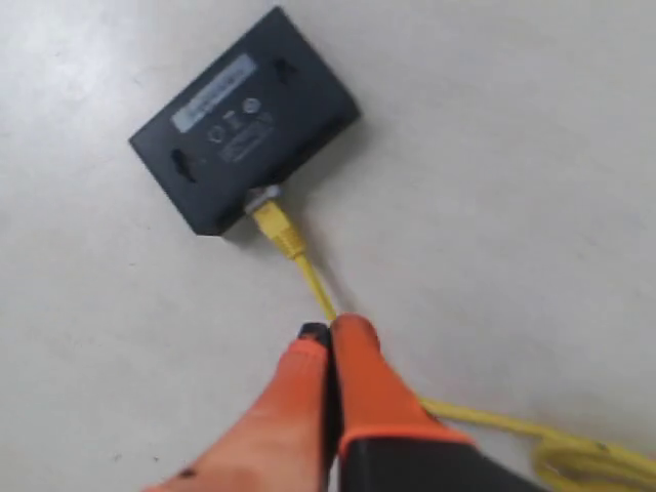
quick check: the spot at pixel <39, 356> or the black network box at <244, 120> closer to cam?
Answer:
The black network box at <244, 120> is in front.
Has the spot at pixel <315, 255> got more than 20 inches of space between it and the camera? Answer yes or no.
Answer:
No.
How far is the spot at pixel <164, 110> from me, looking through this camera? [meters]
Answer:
It's 0.212 meters away.
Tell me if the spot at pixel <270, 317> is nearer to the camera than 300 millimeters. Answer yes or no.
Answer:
Yes.
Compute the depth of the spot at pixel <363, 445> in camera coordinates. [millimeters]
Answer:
About 68 millimeters.
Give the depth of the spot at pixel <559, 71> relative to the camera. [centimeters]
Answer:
Maybe 20.1 centimeters.
